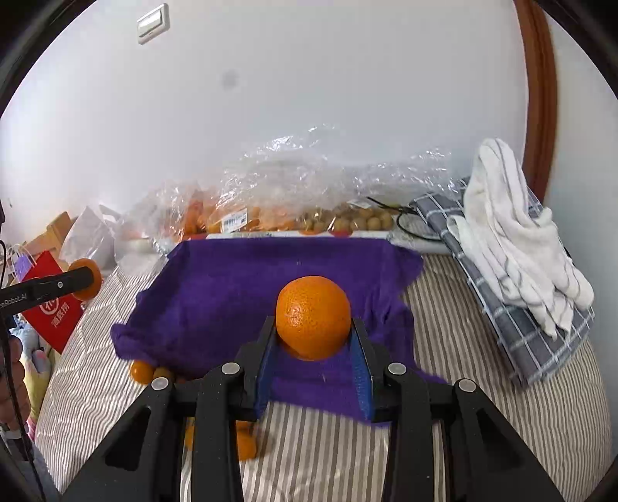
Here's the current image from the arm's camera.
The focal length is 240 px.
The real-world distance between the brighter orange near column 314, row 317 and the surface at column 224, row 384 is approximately forty-seven millimetres.
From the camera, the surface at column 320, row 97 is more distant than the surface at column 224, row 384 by two hundred eighty millimetres.
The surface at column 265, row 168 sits three hundred ninety-six millimetres from the camera.
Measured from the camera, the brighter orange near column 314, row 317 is one hundred millimetres away.
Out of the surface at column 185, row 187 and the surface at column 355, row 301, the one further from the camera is the surface at column 185, row 187.
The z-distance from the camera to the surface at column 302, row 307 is one hundred two millimetres.
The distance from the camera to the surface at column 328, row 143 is three hundred thirty-eight millimetres.
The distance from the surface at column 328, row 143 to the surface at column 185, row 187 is three hundred seven millimetres.
